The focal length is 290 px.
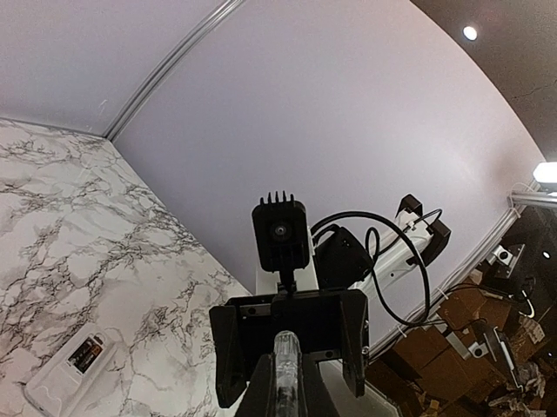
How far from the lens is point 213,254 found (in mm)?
781

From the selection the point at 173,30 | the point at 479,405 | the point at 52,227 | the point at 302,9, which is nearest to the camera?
the point at 52,227

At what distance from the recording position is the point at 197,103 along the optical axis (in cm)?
75.5

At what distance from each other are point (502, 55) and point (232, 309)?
7.575 feet

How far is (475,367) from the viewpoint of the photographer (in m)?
1.95

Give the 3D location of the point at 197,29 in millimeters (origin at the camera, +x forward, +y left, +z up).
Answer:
(719, 252, 545)

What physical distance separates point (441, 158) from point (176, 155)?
732mm

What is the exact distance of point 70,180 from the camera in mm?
460

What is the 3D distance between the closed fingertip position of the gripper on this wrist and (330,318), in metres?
0.12

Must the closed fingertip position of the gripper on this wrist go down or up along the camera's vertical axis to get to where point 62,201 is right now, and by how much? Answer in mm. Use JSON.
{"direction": "up", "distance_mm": 76}

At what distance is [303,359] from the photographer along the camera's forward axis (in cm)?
8.6

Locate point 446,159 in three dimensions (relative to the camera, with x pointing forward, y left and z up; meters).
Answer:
(0.713, -0.444, 0.152)

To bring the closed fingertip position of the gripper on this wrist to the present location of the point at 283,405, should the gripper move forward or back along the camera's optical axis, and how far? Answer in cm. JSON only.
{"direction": "back", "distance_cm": 2.4}

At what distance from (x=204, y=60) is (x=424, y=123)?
642 mm

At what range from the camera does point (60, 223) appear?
36.6cm

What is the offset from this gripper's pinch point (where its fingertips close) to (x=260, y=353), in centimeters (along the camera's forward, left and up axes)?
(12.4, 2.0, -5.8)

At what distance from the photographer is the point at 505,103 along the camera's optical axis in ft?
2.22

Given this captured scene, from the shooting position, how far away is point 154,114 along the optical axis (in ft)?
2.52

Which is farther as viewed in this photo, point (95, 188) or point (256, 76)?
point (256, 76)

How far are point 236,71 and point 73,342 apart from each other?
73.8 centimetres

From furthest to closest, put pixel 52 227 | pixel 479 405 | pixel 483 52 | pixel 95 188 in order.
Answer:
pixel 479 405 > pixel 483 52 > pixel 95 188 > pixel 52 227

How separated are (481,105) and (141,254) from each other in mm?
948

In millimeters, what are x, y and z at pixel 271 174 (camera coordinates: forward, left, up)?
(754, 33, 105)

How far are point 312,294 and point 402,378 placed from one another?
2.33 m

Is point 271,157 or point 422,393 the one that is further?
point 422,393

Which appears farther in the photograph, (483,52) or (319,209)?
(483,52)

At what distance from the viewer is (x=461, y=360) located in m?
1.95
